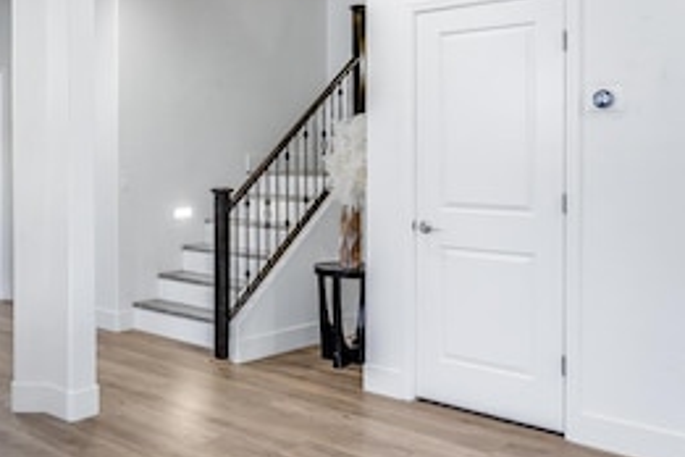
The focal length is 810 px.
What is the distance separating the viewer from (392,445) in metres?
4.00

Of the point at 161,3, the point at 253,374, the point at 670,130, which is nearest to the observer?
the point at 670,130

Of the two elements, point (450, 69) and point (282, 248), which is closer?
point (450, 69)

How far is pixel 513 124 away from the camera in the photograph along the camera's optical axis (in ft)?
14.1

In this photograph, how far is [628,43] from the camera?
3.94 meters

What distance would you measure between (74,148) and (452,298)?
212cm

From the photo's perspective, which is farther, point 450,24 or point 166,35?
point 166,35

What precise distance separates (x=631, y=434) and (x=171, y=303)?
331cm

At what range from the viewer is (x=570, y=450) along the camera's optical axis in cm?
410

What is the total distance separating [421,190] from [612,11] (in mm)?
1273

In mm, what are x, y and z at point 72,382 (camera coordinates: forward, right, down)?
(4025, -1375, 783)

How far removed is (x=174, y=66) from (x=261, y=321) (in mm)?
2099

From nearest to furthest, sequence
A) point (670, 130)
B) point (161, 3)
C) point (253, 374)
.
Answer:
point (670, 130)
point (253, 374)
point (161, 3)

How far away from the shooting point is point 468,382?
14.9 feet

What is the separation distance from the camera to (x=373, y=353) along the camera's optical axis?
4.83 m

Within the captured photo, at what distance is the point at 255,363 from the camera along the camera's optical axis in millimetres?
5370

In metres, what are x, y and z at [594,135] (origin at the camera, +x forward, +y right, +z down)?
(4.06, 1.11, -0.45)

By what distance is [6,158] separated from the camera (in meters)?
6.89

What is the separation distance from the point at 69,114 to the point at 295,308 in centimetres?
240

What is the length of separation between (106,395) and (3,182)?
327cm

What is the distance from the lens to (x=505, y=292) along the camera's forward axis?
4375 millimetres

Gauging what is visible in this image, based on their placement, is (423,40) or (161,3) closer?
(423,40)

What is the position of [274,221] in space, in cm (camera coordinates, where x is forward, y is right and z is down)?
(633, -55, -6)
